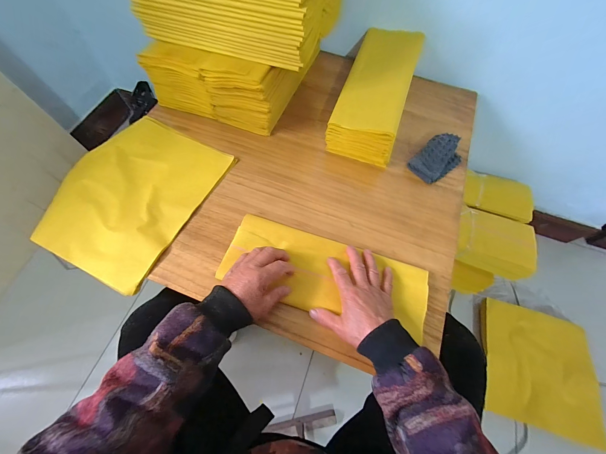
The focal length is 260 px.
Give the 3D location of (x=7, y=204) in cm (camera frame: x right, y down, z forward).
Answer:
(-91.9, -7.1, 80.1)

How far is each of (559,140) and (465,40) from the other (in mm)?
514

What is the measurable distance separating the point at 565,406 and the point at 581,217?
1.894ft

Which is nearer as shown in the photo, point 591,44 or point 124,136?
point 124,136

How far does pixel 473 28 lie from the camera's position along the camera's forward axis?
3.219 feet

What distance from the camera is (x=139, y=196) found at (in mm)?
462

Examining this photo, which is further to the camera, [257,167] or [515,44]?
[515,44]

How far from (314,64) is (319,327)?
0.617 meters

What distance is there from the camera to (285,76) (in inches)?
20.62

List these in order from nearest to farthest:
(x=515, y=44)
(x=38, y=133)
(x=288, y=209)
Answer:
1. (x=288, y=209)
2. (x=38, y=133)
3. (x=515, y=44)

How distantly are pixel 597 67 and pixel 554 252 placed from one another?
0.637 meters

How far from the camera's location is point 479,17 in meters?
0.951

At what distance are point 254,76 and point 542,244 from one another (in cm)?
119.7

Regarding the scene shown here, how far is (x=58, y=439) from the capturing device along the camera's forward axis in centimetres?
21.8

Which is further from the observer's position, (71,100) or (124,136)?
(71,100)

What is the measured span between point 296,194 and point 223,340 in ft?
0.910

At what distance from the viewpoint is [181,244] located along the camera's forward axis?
0.435m

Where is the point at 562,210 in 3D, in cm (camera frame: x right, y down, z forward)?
(88.3, -5.6, 87.6)

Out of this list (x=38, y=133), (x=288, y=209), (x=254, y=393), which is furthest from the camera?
(x=38, y=133)

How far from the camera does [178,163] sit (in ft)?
1.617

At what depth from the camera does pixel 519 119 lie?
96.6 centimetres

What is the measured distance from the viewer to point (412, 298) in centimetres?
39.6

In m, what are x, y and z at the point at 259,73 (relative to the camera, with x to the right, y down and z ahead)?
(-0.075, -0.264, 0.444)
